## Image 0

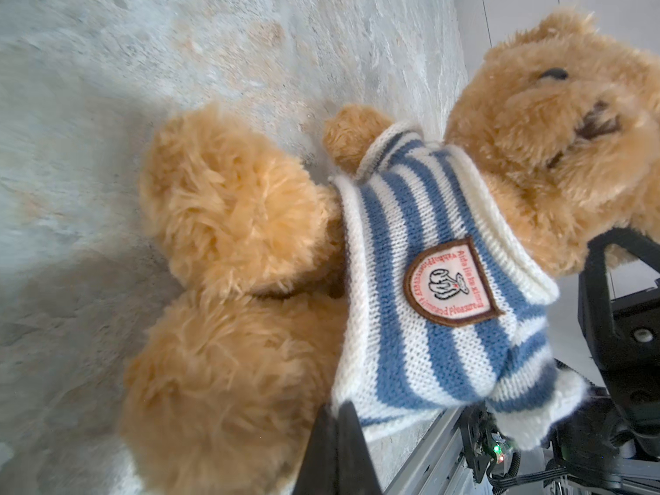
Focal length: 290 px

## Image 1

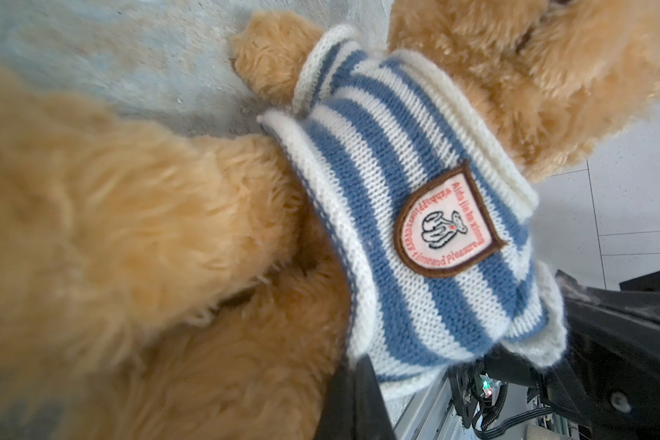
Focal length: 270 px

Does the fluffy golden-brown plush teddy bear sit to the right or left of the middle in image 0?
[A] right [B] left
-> A
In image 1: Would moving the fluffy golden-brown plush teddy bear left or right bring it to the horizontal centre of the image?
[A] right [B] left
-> A
